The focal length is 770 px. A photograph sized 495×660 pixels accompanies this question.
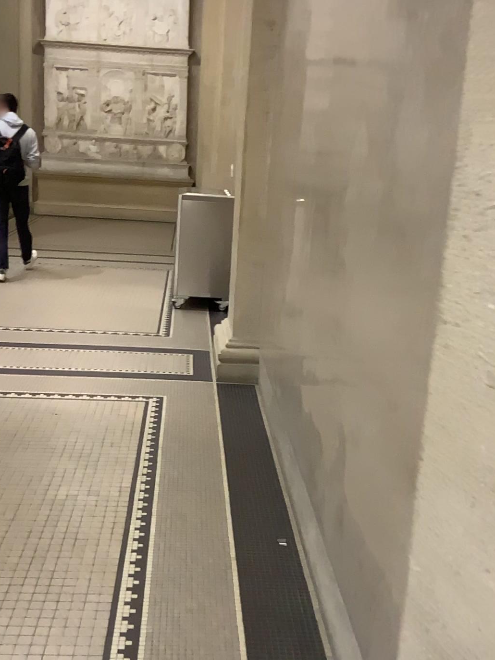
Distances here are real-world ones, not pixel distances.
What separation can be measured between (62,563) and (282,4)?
10.1 ft

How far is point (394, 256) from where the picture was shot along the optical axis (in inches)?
71.7

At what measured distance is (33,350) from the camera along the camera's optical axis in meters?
4.75

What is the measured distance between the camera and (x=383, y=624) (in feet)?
5.74

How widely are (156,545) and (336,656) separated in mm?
873

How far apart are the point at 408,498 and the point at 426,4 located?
105 centimetres

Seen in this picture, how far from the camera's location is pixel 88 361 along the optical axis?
4728 mm

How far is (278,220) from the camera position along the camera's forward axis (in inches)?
164

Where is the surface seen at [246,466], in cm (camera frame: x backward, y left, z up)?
(-363, 0, -64)

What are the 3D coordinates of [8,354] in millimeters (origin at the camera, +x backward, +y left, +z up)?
(-4708, 1469, -149)

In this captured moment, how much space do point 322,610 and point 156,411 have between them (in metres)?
1.93

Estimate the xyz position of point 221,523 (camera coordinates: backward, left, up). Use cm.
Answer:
(-307, 10, -77)

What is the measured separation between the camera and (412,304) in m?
1.65

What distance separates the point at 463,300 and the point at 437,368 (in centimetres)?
11

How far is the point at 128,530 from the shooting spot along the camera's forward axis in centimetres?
294

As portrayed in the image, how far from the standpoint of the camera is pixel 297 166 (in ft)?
11.1

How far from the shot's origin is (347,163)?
7.87ft
